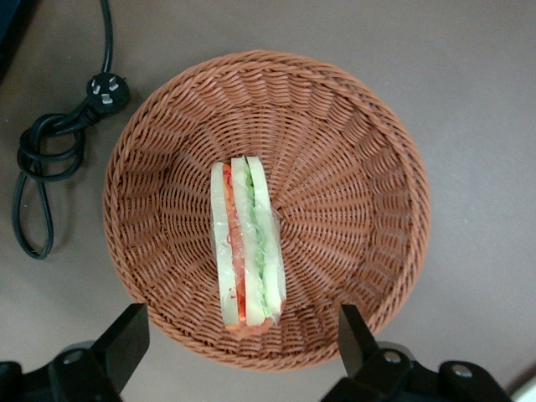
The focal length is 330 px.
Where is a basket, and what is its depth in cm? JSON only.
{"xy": [352, 193], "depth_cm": 31.4}
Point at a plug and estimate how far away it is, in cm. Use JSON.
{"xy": [107, 93], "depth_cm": 30.6}
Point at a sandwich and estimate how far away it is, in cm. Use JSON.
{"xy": [246, 244], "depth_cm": 25.4}
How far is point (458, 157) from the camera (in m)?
0.316
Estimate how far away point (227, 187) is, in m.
0.282
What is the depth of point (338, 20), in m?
0.300
